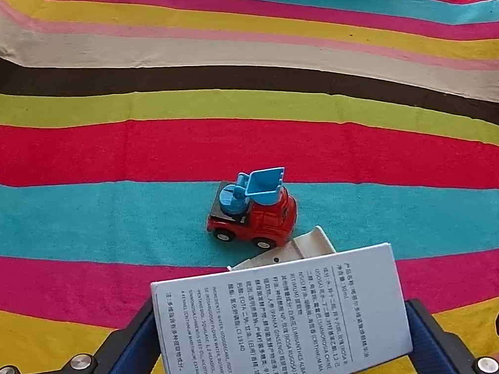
The estimated width of the toy truck at column 254, row 208 is 0.051 m.
Of the pair the toy truck at column 254, row 208 and the striped cloth at column 84, row 96, the one farther out is the striped cloth.
